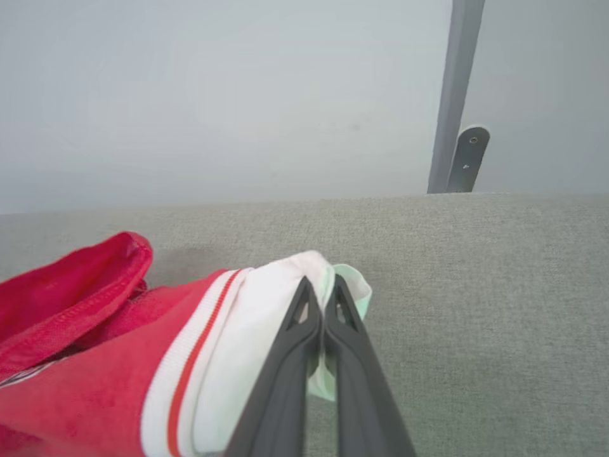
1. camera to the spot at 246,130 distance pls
437 millimetres
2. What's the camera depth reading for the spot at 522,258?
235 millimetres
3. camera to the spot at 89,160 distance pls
488 millimetres
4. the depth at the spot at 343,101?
396 millimetres
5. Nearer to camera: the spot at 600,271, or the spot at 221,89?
The spot at 600,271
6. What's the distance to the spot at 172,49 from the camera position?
354 millimetres
